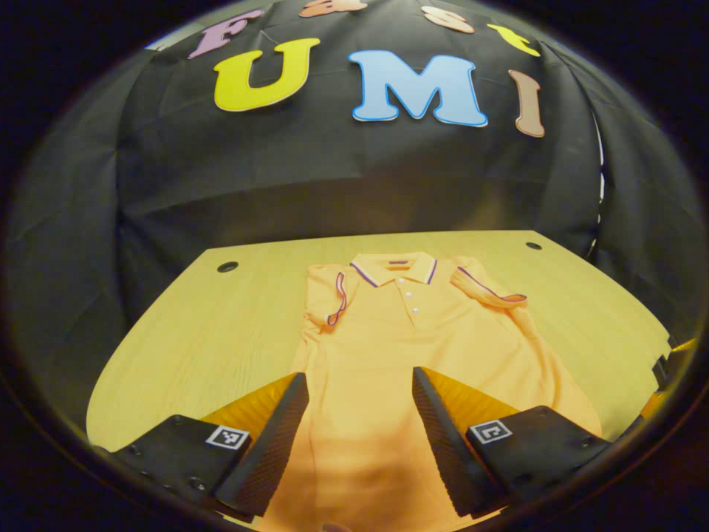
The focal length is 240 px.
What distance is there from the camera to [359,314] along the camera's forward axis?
1.203 ft

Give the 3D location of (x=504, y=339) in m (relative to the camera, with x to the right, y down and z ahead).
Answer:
(0.214, 0.118, 0.273)

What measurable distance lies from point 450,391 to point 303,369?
0.692 feet

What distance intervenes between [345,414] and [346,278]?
0.29 m

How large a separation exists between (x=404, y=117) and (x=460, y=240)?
431mm

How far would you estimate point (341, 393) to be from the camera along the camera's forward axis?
0.23m

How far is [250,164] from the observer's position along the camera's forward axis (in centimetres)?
56.6

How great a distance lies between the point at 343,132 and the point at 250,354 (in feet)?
2.01

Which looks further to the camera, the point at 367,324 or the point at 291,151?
the point at 291,151

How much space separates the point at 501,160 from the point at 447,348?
2.207ft

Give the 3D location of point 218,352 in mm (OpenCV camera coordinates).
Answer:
(-197, 141, 280)

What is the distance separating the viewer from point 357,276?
0.47 metres

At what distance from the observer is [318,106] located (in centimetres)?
50.3

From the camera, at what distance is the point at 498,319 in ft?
1.02

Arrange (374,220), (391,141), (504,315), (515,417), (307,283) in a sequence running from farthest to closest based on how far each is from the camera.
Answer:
(374,220), (391,141), (307,283), (504,315), (515,417)

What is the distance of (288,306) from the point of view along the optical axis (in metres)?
0.39

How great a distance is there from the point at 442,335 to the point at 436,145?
57.3 centimetres

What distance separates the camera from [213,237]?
0.67 meters

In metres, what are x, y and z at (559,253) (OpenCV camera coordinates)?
(0.644, -0.052, 0.534)

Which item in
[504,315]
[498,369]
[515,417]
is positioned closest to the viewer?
[515,417]

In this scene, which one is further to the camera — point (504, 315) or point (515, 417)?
point (504, 315)

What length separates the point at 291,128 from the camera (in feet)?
1.74

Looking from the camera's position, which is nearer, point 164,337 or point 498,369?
point 498,369
